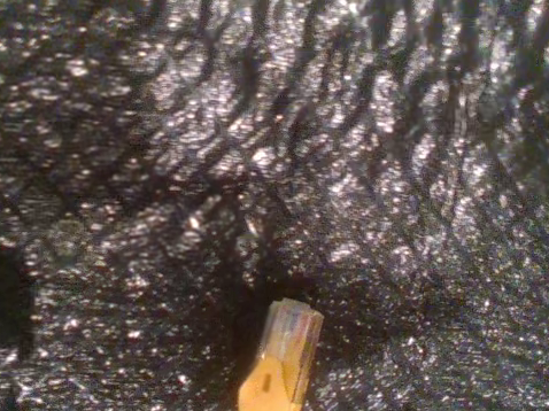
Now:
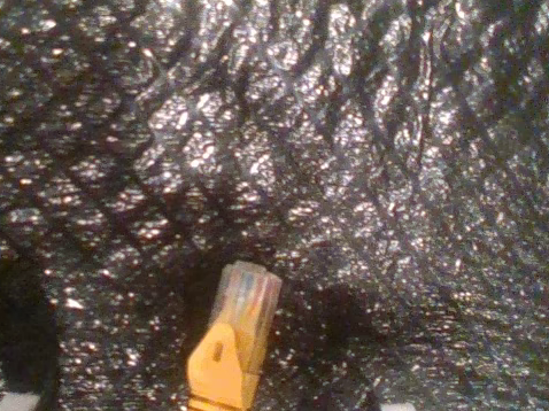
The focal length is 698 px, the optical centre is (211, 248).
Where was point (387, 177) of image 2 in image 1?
[423, 224]
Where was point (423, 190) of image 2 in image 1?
[455, 235]
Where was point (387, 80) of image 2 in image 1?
[425, 138]
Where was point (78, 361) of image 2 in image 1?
[137, 385]
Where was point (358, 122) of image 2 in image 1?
[398, 174]
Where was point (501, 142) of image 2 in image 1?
[528, 194]
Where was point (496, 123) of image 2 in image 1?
[525, 177]
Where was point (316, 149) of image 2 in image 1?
[358, 199]
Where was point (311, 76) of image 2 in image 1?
[356, 133]
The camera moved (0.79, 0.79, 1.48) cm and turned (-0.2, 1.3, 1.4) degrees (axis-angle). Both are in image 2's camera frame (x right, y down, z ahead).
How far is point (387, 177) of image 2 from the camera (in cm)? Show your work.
Same point in image 1: (423, 224)
Lens distortion: small
Without the rotation = (423, 224) rotated by (0.2, -1.3, -1.4) degrees = (405, 217)
Disparity in y = 217 - 177 = 40 px
Pixels from centre = 217 - 248 = -31 px
Depth = (focal length · move down - pixels from centre · move ahead) / disparity = (698 · 0.79 - (-31) · 1.48) / 40 = (551.42 - (-45.88)) / 40 = 597.3 / 40 = 14.9 cm
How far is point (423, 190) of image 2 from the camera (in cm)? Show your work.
Same point in image 1: (455, 235)
Lens distortion: small
Without the rotation = (455, 235) rotated by (0.2, -1.3, -1.4) degrees = (437, 227)
Disparity in y = 227 - 190 = 37 px
Pixels from centre = 227 - 248 = -21 px
Depth = (focal length · move down - pixels from centre · move ahead) / disparity = (698 · 0.79 - (-21) · 1.48) / 37 = (551.42 - (-31.08)) / 37 = 582.5 / 37 = 15.7 cm
